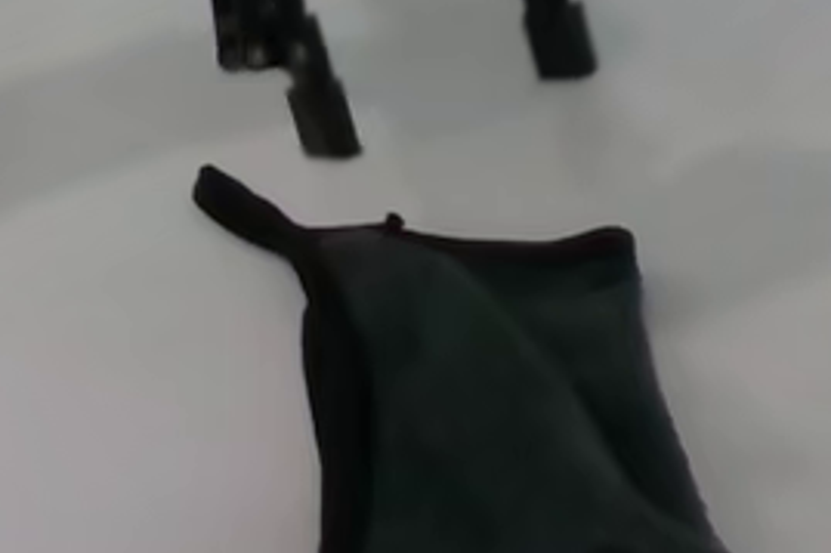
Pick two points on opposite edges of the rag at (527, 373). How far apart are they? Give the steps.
Physical size: about 8.4 cm
Opposite edges: (316, 443), (648, 333)
Size in pixels = sqrt((648 - 316)^2 + (443 - 333)^2) = 350 px
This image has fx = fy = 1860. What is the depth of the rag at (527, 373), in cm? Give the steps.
Depth = focal length * physical size / size in pixels = 1860 * 8.4 / 350 = 44.6 cm
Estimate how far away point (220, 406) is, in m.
0.452
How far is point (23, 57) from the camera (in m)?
0.581
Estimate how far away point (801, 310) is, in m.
0.479
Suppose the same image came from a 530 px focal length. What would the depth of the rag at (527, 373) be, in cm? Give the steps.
Depth = focal length * physical size / size in pixels = 530 * 8.4 / 350 = 12.7 cm
